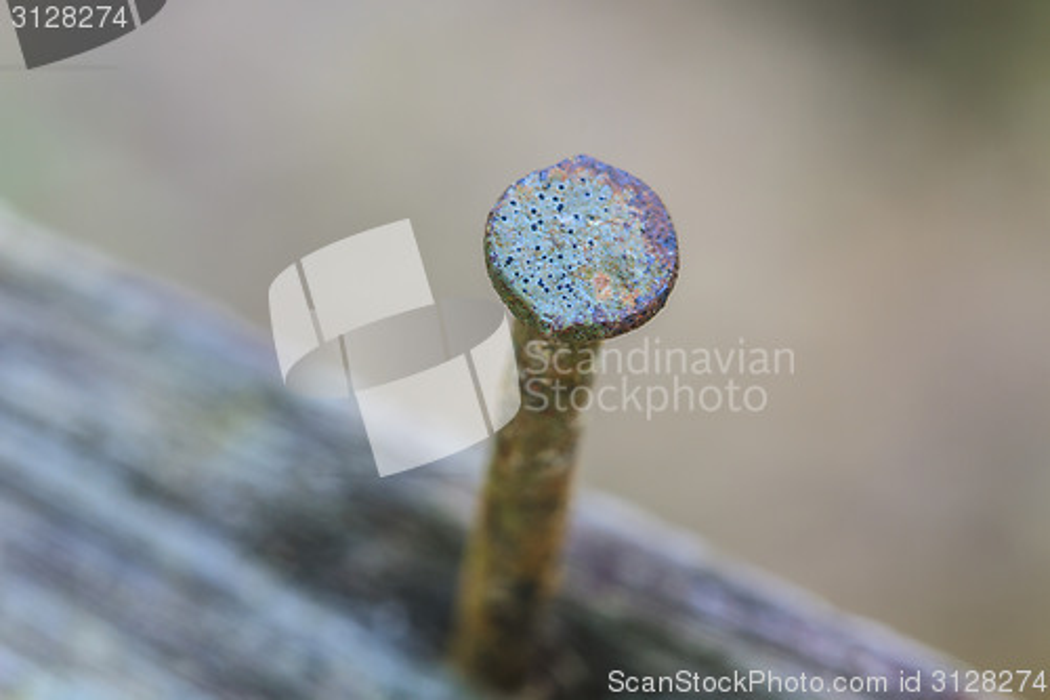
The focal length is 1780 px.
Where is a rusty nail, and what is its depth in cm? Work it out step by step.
Location: (561, 320)
Edge pixels: (486, 682), (599, 165)
Span in pixels = √((599 - 486)² + (682 - 165)²) = 529 px
True span ≈ 2.4 cm
Distance from the camera = focal length · true span / span in pixels = 1780 · 2.4 / 529 = 8.1 cm
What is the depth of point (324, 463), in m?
0.104
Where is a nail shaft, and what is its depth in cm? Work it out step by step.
Location: (521, 511)
Edge pixels: (488, 684), (555, 339)
Span in pixels = √((555 - 488)² + (684 - 339)²) = 351 px
True span ≈ 1.8 cm
Distance from the camera = focal length · true span / span in pixels = 1780 · 1.8 / 351 = 9.1 cm
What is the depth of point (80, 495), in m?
0.102
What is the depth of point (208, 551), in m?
0.101
